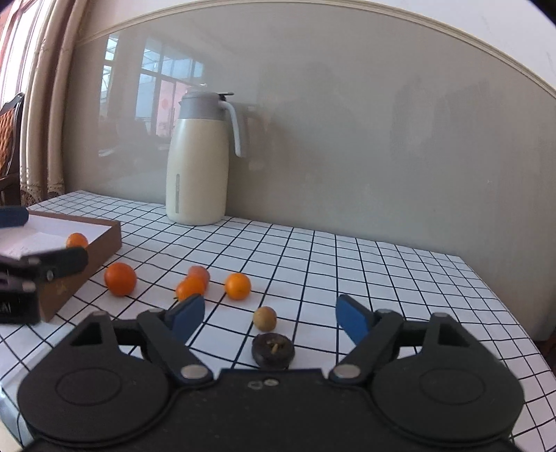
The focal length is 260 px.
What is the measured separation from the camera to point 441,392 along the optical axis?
0.142 feet

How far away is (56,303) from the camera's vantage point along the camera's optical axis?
21.6 cm

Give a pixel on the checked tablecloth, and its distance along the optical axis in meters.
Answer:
[348, 264], 0.441 meters

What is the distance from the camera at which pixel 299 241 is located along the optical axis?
516 mm

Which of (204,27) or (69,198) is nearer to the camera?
(204,27)

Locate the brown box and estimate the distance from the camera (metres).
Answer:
(104, 240), 0.331 metres

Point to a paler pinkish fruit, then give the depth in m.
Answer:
(200,274), 0.313 m

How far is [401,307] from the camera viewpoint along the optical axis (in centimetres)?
32.7

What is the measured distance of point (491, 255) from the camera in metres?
0.51

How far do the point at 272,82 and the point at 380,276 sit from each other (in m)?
0.46

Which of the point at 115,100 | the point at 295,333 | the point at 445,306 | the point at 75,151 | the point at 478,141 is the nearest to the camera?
the point at 295,333

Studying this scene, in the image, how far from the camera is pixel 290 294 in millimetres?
340

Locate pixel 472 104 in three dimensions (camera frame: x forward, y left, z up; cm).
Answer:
(41.5, -47.2, 31.4)

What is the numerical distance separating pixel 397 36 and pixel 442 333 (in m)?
0.63

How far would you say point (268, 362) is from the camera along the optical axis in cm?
20.7

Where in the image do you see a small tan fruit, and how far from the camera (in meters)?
[265, 318], 0.256 meters

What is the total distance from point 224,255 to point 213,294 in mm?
113

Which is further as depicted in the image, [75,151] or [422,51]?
[75,151]

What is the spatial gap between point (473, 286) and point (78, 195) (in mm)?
1058

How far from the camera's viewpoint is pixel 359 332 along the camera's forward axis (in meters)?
0.11

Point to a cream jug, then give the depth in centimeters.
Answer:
[196,160], 47.6 centimeters

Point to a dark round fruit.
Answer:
(273, 349)

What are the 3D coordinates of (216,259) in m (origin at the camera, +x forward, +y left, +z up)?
(0.406, 0.090, -0.035)
